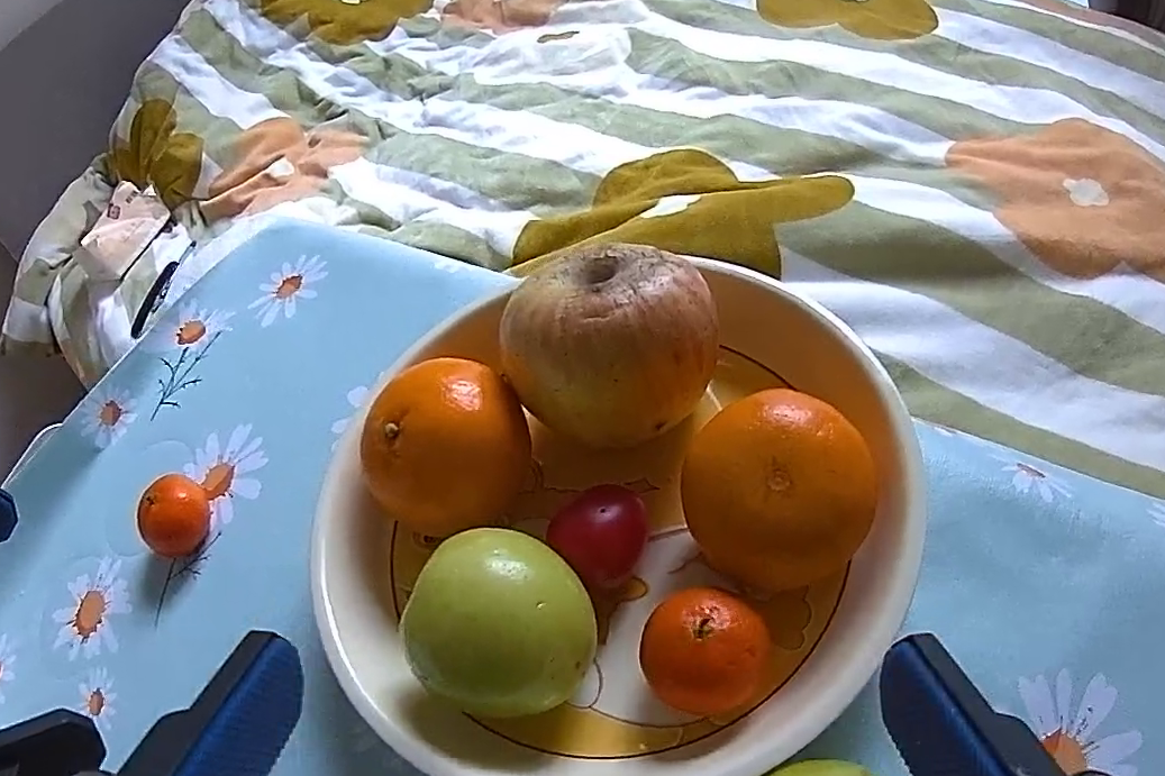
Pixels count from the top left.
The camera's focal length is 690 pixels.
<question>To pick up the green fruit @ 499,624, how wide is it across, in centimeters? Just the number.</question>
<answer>5.1</answer>
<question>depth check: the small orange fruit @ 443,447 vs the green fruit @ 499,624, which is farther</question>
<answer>small orange fruit</answer>
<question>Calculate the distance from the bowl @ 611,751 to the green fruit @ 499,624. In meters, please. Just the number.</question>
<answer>0.056</answer>
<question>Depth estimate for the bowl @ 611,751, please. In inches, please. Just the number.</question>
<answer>7.4</answer>
